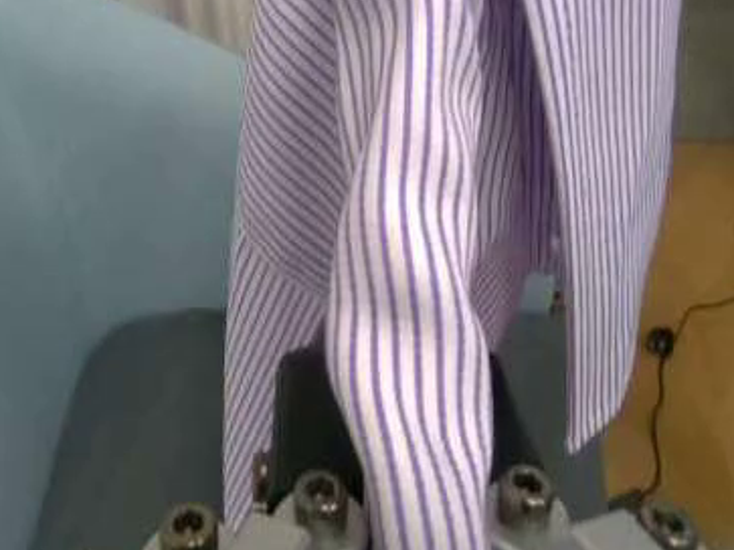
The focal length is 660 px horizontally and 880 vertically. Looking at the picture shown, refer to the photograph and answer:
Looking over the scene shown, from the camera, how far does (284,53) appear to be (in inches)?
5.85

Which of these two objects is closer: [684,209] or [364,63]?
[364,63]

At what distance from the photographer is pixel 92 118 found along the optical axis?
2.170 feet

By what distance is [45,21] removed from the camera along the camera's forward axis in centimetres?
62.8

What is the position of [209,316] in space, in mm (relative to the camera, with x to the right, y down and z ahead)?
(-200, 40, 810)

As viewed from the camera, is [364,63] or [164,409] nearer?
[364,63]

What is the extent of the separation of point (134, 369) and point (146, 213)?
6.24 inches

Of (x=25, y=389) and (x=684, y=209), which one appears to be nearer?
(x=25, y=389)

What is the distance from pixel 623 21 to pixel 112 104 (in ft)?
1.989

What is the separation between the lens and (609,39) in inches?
5.82

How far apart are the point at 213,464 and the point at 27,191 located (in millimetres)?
296

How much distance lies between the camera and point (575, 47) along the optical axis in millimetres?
143

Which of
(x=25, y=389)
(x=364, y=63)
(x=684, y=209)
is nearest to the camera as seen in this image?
(x=364, y=63)

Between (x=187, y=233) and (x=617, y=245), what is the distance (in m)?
0.646

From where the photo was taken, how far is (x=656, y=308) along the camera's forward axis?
137.2cm

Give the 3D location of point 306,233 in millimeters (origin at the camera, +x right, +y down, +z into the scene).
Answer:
(-15, -7, 157)

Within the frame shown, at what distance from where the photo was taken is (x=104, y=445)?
739 millimetres

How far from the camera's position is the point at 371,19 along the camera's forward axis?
0.120 meters

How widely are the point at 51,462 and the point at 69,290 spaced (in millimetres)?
154

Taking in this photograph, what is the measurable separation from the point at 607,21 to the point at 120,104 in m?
0.603

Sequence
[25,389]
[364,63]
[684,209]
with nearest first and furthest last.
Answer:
[364,63], [25,389], [684,209]

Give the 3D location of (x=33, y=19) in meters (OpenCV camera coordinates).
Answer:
(-0.325, -0.187, 0.625)

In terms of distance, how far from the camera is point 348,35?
0.123 metres
